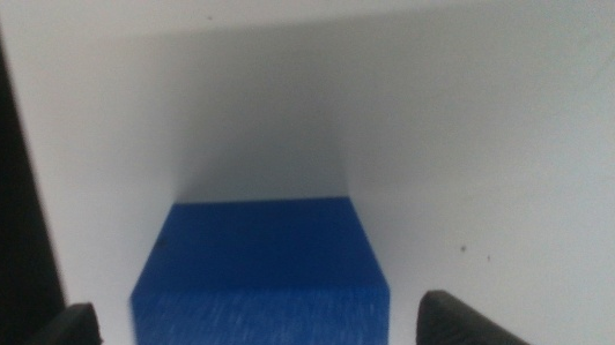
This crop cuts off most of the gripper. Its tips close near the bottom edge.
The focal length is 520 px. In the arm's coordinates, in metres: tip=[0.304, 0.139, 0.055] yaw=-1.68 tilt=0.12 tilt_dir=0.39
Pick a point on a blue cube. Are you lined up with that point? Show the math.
Blue cube: pixel (261, 293)
Where the gripper would land: (267, 336)
Gap right in the picture ≈ 0.000 m
Gap up in the picture ≈ 0.020 m
Picture right, in the arm's axes = (cos(yaw), sin(yaw)) = (cos(-1.68), sin(-1.68)) = (-0.109, -0.994)
Picture up, in the arm's axes = (-sin(yaw), cos(yaw)) = (0.994, -0.109)
Move = gap right × picture right + gap up × picture up = 0.000 × (-0.109, -0.994) + 0.020 × (0.994, -0.109) = (0.020, -0.002) m
Goal = tip + move = (0.304, 0.139) + (0.020, -0.002) = (0.324, 0.137) m
Length of the move = √(0.020² + (-0.002)²) = 0.02010 m
Lined up (within 0.02 m)? 0.02010 ≥ 0.02, so no
